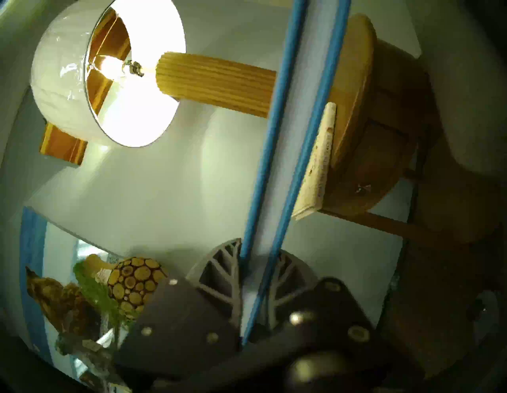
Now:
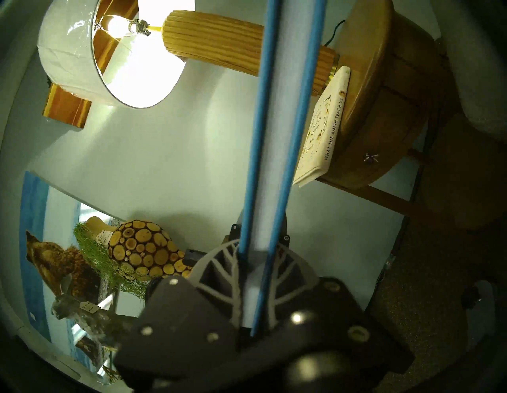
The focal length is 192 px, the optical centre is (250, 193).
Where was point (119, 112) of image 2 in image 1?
[114, 152]
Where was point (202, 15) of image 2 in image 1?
[193, 57]
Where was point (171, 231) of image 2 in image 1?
[170, 268]
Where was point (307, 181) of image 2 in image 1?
[304, 215]
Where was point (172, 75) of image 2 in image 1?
[165, 116]
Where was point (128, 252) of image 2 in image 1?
[128, 291]
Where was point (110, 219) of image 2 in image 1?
[108, 256]
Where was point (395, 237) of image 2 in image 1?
[398, 256]
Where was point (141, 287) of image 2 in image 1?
hidden
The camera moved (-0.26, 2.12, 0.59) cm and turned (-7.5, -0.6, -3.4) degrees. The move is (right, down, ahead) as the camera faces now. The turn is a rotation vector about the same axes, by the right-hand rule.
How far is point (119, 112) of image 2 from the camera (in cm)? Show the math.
Same point in image 1: (114, 152)
Lens distortion: too large to triangulate
Depth ≈ 79.8 cm
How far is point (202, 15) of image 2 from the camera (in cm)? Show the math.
Same point in image 1: (193, 57)
Lens distortion: too large to triangulate
Depth ≈ 39.2 cm
